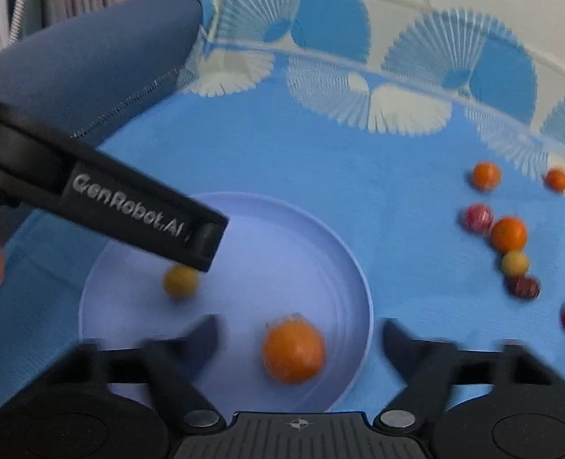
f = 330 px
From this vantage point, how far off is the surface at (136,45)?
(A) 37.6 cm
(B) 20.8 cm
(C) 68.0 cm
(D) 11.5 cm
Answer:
A
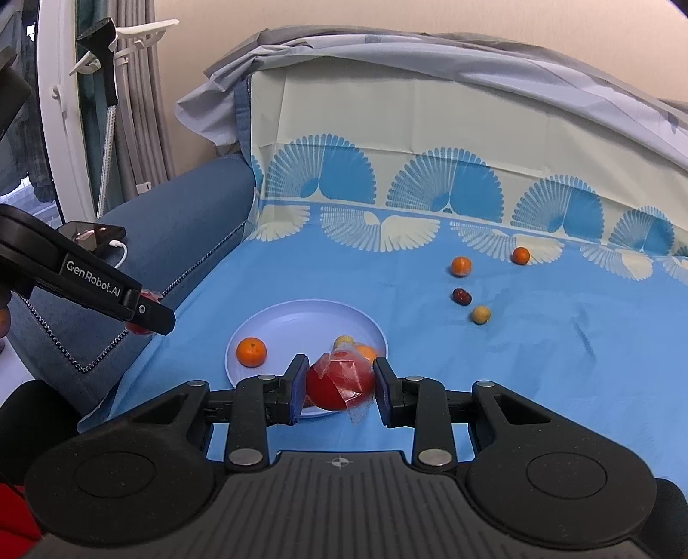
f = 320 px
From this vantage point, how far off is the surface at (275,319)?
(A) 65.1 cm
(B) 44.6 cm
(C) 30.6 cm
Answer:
B
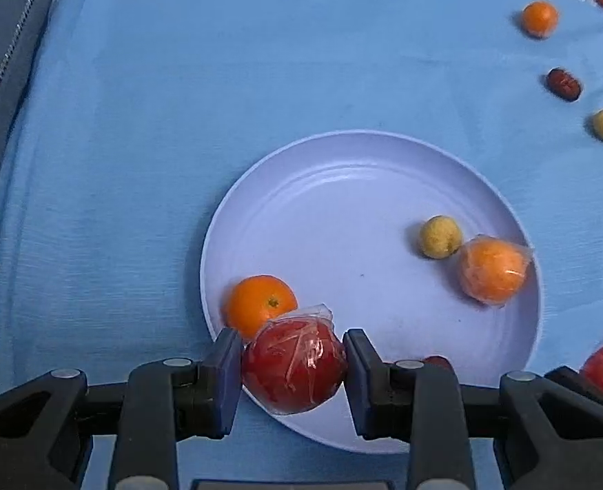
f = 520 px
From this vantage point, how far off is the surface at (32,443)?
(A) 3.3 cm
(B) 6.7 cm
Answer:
B
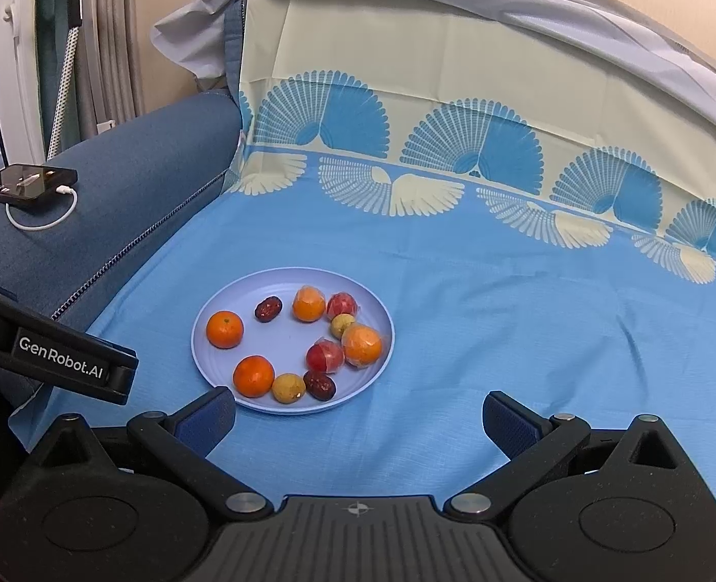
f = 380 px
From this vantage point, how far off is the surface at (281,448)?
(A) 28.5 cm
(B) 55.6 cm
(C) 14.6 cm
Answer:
A
